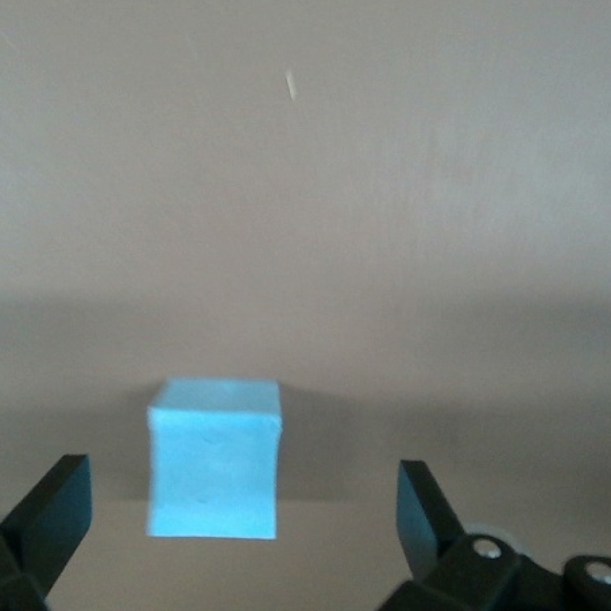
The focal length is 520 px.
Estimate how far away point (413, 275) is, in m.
0.29
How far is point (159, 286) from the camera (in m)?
0.28
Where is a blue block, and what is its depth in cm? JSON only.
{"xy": [213, 457], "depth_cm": 23.8}
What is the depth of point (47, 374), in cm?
28.6
